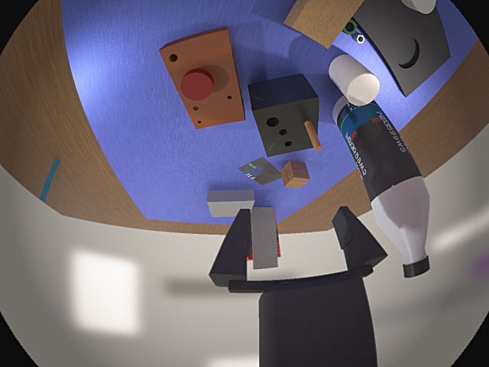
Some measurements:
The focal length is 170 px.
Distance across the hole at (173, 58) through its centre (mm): 8
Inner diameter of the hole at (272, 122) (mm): 12
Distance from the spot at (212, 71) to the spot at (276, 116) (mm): 72
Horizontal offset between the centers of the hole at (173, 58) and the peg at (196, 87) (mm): 34
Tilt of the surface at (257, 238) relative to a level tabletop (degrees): 79
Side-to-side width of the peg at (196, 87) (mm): 30
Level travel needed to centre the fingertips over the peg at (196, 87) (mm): 86
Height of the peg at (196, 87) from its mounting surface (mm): 10
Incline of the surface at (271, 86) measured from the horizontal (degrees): 90
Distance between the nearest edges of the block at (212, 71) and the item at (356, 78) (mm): 101
